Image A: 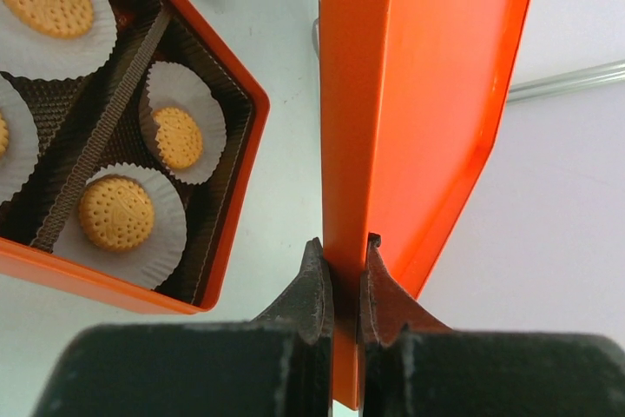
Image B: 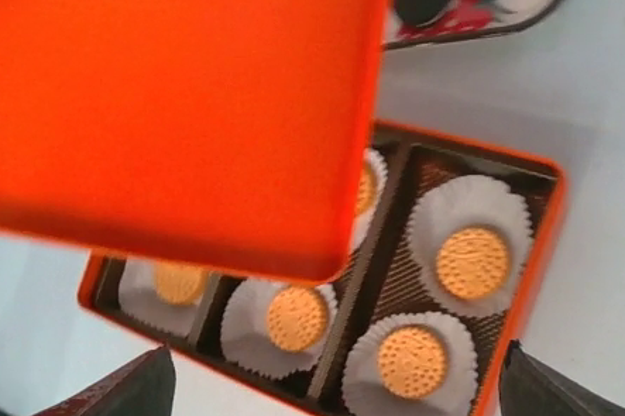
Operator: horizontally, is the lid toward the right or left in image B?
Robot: left
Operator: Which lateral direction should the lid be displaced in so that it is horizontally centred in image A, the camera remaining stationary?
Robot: left
